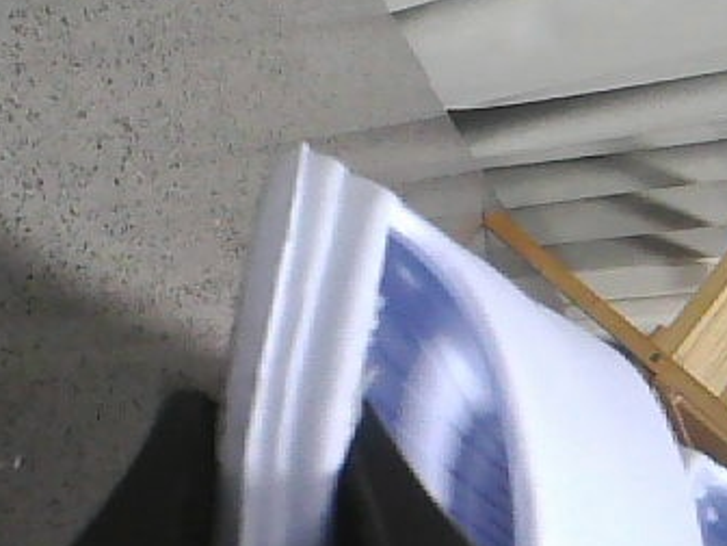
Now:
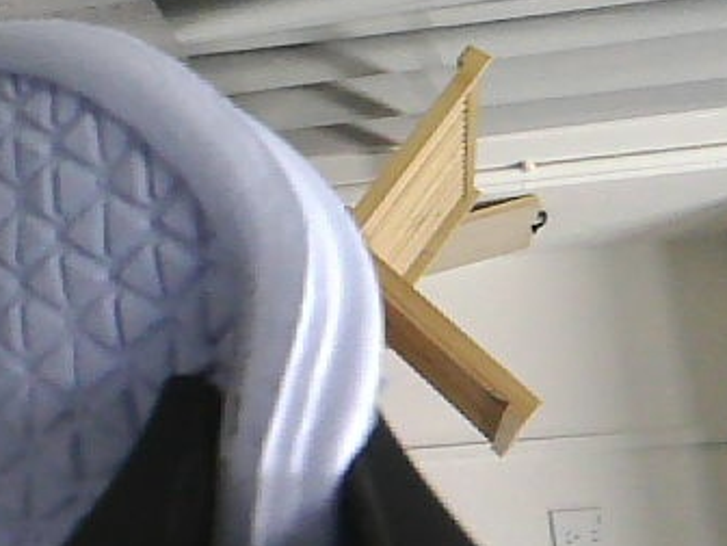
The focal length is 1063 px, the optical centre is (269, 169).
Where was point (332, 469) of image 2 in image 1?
moved
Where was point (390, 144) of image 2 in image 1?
[699, 255]
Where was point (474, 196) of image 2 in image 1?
out of view
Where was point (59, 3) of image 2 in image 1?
[375, 134]
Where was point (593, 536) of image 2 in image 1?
out of view
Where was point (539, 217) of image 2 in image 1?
out of view
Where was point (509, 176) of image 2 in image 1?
out of view
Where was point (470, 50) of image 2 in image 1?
out of view
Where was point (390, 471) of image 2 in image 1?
on the gripper
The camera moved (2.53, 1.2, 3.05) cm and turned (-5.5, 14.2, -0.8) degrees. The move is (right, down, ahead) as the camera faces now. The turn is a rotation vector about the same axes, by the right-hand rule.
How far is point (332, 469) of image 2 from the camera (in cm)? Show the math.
Match in image 1: it moved, so can't triangulate
Depth by eye ≈ 9.6 cm
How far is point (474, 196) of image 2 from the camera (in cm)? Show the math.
Match in image 1: out of view, so can't triangulate
Depth by eye ≈ 126.1 cm
